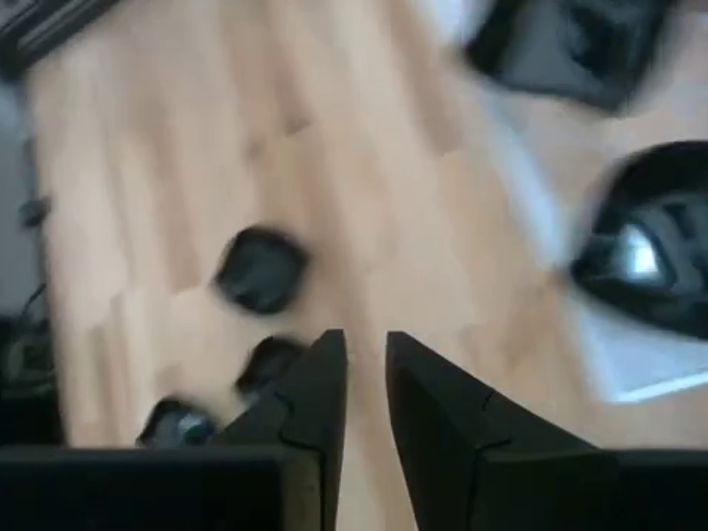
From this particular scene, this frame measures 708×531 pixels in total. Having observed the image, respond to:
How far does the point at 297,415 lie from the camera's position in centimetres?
6.6

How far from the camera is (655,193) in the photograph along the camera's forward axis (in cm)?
23.4

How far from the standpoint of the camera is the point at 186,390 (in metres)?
0.500

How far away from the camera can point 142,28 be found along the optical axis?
1.984 ft

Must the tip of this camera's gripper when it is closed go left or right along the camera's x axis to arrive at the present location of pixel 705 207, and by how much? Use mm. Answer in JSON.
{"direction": "right", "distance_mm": 155}

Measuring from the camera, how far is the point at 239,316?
0.496 metres

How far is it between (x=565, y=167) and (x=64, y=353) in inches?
23.47

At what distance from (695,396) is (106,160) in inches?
25.69

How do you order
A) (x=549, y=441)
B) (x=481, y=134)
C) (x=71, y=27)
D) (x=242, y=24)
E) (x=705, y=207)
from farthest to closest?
1. (x=71, y=27)
2. (x=242, y=24)
3. (x=481, y=134)
4. (x=705, y=207)
5. (x=549, y=441)

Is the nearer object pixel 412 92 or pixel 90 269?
pixel 412 92

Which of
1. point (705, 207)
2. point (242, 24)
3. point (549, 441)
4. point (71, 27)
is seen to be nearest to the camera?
point (549, 441)

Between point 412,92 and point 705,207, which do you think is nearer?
point 705,207

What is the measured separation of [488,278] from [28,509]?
1.331 feet

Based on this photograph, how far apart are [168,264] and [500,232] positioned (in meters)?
0.359

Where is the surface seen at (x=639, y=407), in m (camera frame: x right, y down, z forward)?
(0.205, 0.103, 0.358)

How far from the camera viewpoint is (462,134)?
1.468ft

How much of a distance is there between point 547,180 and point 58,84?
66.4cm

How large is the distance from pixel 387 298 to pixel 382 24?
279 mm

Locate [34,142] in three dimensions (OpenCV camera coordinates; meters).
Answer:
(-0.465, -0.180, 0.662)

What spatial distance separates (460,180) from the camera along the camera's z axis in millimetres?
441

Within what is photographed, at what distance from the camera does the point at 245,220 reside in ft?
1.669

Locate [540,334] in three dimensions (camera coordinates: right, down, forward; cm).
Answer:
(14.8, 5.5, 39.2)

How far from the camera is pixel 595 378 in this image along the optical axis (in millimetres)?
371

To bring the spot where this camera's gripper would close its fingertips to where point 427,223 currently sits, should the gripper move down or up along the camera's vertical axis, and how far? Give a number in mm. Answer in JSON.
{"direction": "up", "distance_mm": 57}

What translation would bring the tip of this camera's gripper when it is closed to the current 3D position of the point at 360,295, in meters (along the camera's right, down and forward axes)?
(0.003, 0.009, 0.343)

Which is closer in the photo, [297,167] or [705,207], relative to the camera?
[705,207]

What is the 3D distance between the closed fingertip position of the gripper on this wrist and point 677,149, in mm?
204
